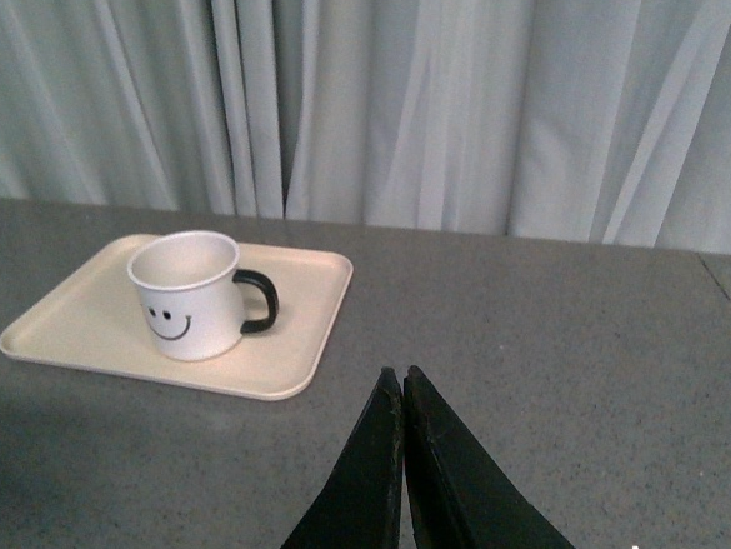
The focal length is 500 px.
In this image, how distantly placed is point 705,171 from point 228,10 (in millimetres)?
549

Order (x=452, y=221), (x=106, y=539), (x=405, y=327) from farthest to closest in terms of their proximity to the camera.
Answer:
1. (x=452, y=221)
2. (x=405, y=327)
3. (x=106, y=539)

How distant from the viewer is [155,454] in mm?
367

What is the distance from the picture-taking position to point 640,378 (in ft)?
1.411

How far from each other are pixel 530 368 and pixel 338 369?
0.170 meters

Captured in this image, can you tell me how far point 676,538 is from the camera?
0.312 m

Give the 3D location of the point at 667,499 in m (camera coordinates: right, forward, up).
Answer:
(0.203, 0.334, -0.151)

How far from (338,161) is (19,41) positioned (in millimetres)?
419

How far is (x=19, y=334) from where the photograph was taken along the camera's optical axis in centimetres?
48.0

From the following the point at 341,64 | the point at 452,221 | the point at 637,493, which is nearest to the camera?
the point at 637,493

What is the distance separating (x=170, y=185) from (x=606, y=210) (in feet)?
1.894

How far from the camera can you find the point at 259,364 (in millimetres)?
445

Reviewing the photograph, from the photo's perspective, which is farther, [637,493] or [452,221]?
[452,221]

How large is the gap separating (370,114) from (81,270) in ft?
1.238

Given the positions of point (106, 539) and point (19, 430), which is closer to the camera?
point (106, 539)

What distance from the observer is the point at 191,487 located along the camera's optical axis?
34.4 centimetres

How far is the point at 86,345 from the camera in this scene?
1.534 feet

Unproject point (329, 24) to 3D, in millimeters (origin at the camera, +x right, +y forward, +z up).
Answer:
(-39, 527, 267)

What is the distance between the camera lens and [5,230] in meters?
0.674

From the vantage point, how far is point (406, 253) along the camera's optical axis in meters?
0.616

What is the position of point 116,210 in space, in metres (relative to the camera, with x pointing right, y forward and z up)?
(-0.368, 0.728, 0.094)

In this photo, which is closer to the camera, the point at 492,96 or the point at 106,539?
the point at 106,539

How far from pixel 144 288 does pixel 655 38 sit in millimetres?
511
